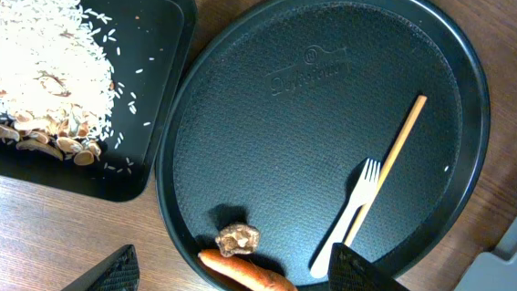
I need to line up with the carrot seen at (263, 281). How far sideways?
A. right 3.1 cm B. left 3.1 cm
A.
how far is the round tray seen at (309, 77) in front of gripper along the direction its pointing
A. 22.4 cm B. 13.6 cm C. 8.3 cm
A.
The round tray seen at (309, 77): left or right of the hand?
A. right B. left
A.
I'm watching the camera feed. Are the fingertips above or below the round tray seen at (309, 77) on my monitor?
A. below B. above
A.
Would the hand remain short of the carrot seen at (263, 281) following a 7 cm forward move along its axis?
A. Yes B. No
A.
